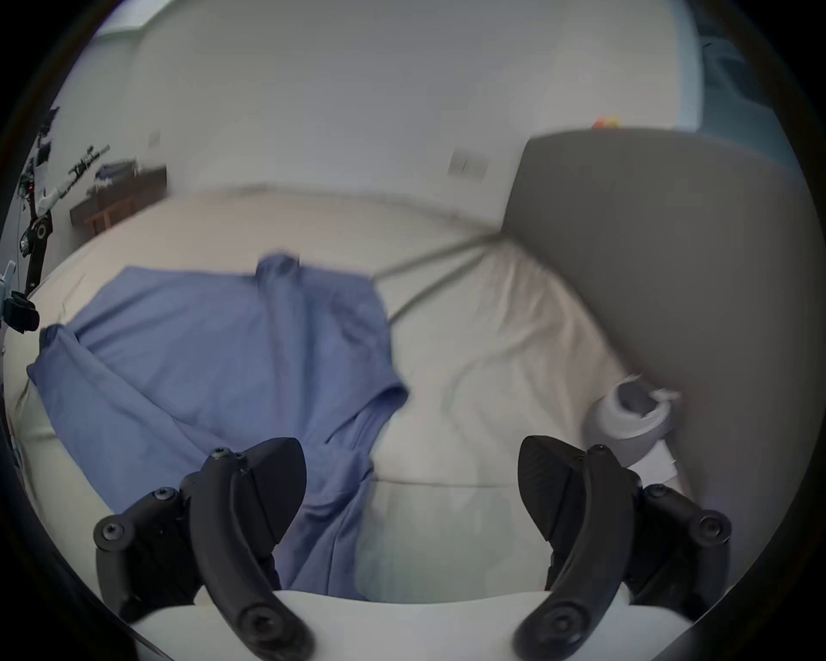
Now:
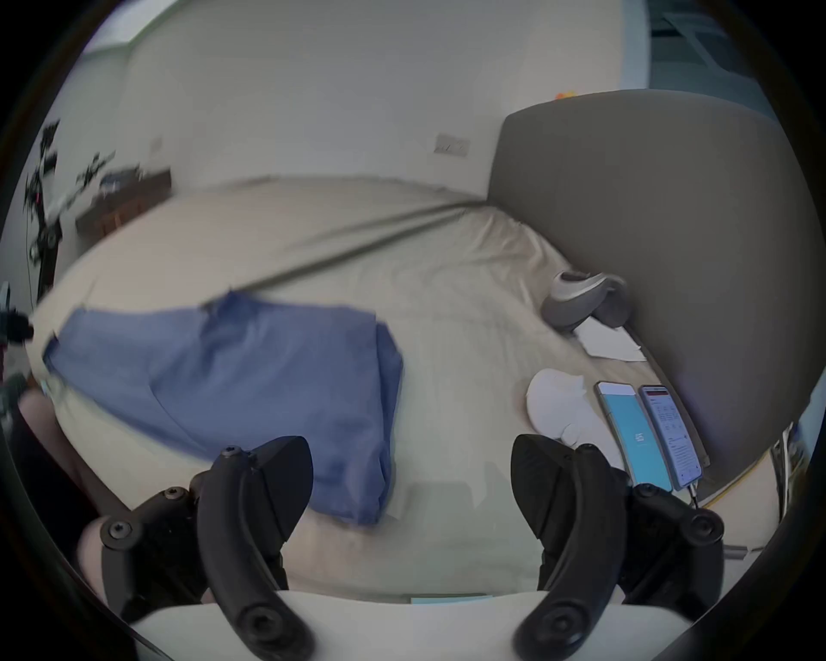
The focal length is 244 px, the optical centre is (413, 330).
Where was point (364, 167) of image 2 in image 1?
[369, 182]
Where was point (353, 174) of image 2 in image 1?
[357, 190]
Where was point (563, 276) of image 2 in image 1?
[619, 397]
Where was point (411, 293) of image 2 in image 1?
[420, 428]
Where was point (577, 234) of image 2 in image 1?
[618, 301]
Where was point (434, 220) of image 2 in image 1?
[449, 266]
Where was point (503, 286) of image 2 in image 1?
[541, 397]
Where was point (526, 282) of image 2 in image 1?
[565, 381]
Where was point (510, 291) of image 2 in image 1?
[549, 406]
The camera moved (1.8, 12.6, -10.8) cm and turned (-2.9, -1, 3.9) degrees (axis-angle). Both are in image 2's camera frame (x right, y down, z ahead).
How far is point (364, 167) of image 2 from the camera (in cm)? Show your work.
In image 1: (369, 182)
Lens distortion: too large to triangulate
Estimated depth ≈ 113.2 cm
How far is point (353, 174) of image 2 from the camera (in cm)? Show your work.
In image 1: (357, 190)
Lens distortion: too large to triangulate
Estimated depth ≈ 115.5 cm
